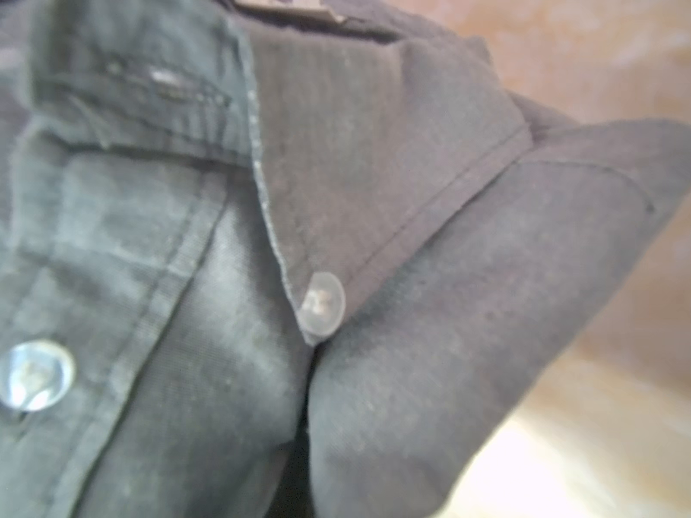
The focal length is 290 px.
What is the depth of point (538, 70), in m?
0.154
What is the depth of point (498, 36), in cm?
16.6
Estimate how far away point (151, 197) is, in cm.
5.5
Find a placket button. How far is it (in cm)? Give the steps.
Pixel: (32, 375)
Opposite edges: (25, 342), (41, 410)
Apparent span = √((41 - 25)² + (410 - 342)²) = 70 px
Actual span ≈ 1.3 cm
Distance = focal length × actual span / apparent span = 290 × 1.3 / 70 = 5.4 cm
